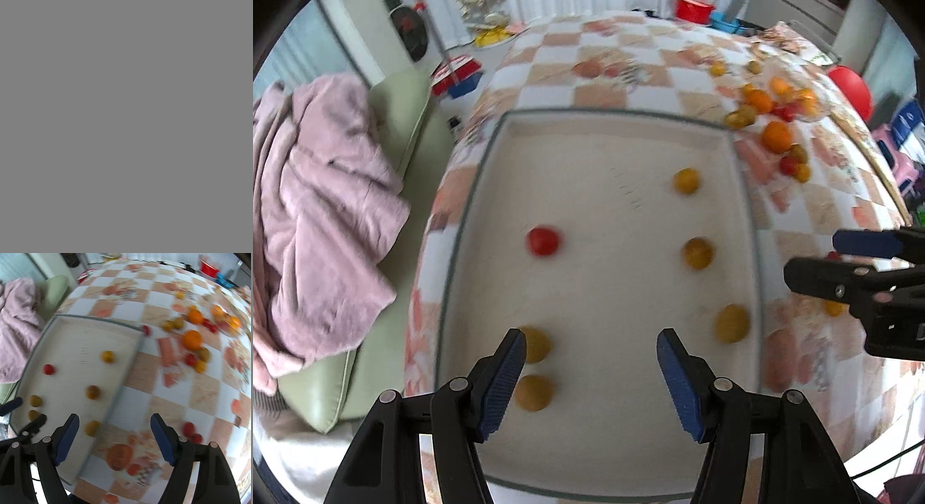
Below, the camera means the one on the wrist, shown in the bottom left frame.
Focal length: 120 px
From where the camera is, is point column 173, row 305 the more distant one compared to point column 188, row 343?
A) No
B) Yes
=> B
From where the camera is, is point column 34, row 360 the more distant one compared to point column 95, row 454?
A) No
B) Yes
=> B
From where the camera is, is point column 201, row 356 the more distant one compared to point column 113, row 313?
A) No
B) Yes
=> A
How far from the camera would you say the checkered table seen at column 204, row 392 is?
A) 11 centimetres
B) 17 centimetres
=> B
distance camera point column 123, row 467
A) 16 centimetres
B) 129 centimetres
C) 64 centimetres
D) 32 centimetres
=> A
